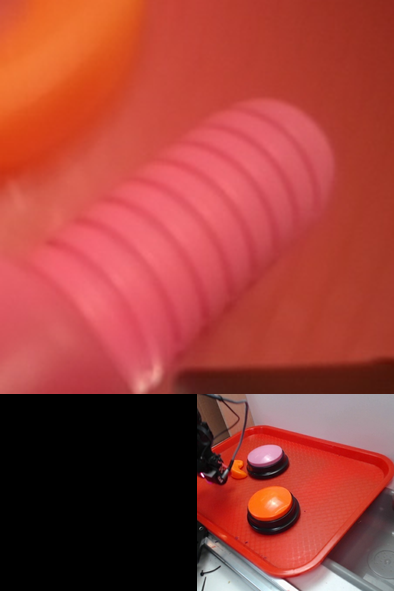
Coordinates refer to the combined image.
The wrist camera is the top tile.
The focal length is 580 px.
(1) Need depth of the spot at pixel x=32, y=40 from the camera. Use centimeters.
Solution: Estimated at 8.7 cm.
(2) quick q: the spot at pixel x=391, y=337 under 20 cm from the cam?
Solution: Yes.
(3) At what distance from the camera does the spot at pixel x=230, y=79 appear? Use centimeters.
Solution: It's roughly 11.8 cm from the lens.
